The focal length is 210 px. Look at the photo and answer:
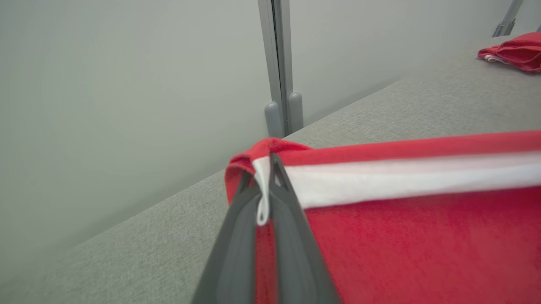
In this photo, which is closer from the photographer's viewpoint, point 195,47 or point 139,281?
point 139,281

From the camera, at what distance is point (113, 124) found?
1.254 feet

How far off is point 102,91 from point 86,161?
0.508 ft

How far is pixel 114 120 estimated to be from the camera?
1.244ft

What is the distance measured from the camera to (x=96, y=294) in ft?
0.504

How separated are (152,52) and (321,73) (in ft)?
1.253

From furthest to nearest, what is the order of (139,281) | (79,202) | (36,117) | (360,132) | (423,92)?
(79,202) > (36,117) > (423,92) > (360,132) > (139,281)

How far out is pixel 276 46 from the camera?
17.22 inches

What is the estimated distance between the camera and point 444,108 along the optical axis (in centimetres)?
23.9

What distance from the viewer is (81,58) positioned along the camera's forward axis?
0.306 m

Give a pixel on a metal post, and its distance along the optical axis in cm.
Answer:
[278, 63], 46.3 cm

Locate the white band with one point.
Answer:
[401, 181]

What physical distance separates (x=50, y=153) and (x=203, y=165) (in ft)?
0.946

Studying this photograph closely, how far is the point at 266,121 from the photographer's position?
1.764 feet

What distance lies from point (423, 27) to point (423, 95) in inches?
19.43

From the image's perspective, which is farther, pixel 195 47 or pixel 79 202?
pixel 79 202

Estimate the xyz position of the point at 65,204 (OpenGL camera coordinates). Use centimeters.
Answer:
(-43.8, -12.7, -42.8)

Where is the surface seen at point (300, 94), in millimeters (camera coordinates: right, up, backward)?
(82, 132, -537)

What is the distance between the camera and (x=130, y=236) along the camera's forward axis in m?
0.193
